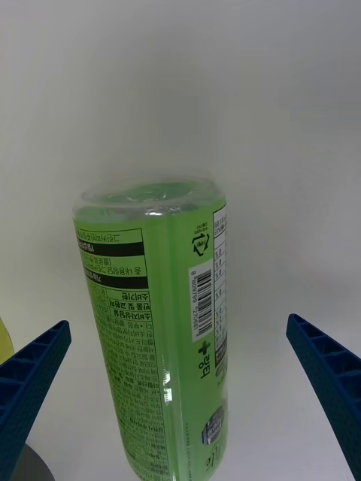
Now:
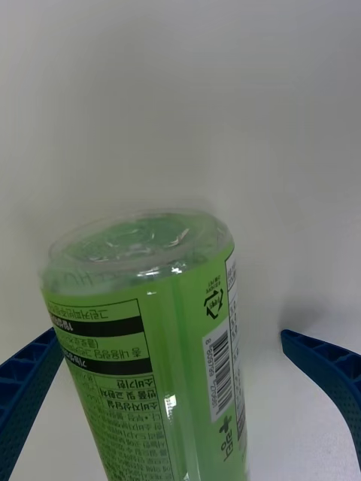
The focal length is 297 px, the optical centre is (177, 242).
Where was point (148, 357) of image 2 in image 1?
[146, 276]
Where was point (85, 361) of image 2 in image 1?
[100, 276]
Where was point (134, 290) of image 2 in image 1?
[139, 221]
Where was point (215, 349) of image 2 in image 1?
[199, 281]
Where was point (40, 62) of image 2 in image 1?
[89, 47]
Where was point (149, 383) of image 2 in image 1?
[145, 297]
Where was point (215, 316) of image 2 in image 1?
[201, 254]
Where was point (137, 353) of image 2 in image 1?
[138, 271]
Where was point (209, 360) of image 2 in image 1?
[193, 288]
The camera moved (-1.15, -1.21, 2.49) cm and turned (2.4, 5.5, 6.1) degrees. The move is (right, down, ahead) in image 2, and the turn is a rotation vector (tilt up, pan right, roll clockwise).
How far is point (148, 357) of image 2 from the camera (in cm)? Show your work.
In image 1: (146, 276)
Lens distortion: small
Corrected for the turn = (146, 276) rotated by (-2.4, -5.5, -6.1) degrees = (121, 294)
Parallax in y = 294 − 357 = -63 px
Pixels from centre = 294 − 242 = 52 px
Depth = (focal length × move down − pixels from centre × move ahead) ÷ parallax = (297 × (-1.21) − 52 × 2.49) ÷ (-63) = (-359.37 − 129.48) ÷ (-63) = -488.85 ÷ (-63) = 7.8 cm
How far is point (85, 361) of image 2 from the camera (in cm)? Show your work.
In image 1: (100, 276)
Lens distortion: small
Corrected for the turn = (100, 276) rotated by (-2.4, -5.5, -6.1) degrees = (73, 300)
Parallax in y = 300 − 361 = -61 px
Pixels from centre = 300 − 242 = 58 px
Depth = (focal length × move down − pixels from centre × move ahead) ÷ parallax = (297 × (-1.21) − 58 × 2.49) ÷ (-61) = (-359.37 − 144.42) ÷ (-61) = -503.79 ÷ (-61) = 8.3 cm
